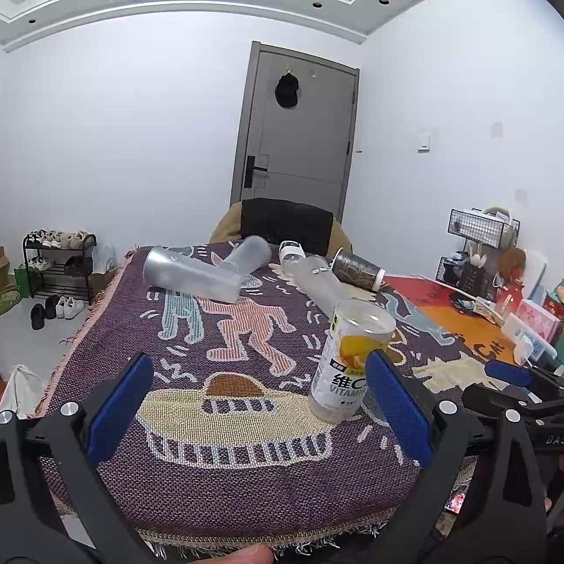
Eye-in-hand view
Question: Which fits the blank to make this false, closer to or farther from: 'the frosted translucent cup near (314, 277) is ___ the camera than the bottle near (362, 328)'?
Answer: Closer to.

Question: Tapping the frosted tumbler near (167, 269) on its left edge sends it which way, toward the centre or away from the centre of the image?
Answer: Toward the centre.

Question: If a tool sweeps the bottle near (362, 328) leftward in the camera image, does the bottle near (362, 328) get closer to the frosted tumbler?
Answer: Yes.

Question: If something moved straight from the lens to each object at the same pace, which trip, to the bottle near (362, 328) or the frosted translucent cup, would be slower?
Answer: The frosted translucent cup.

